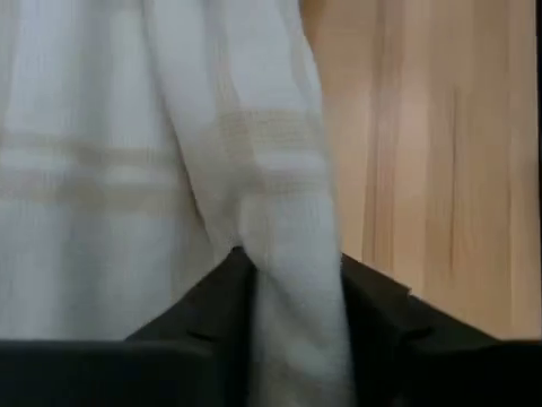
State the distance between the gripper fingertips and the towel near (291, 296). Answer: Approx. 2.5 centimetres.
